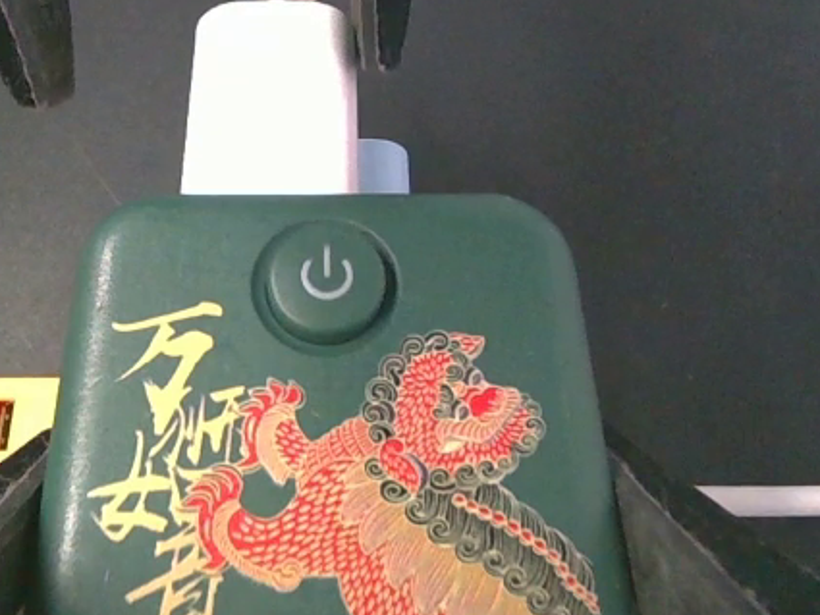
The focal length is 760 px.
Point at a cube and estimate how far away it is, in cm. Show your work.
Location: (330, 434)
Edges: (54, 428), (601, 428)
Apparent size = 601 - 54 = 547 px
True size ≈ 5.3 cm
Depth = focal length * true size / apparent size = 760 * 5.3 / 547 = 7.4 cm
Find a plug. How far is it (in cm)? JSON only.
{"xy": [274, 106], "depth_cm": 11.2}
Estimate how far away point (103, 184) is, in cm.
25.9
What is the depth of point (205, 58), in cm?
11.9
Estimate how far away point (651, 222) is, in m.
0.24
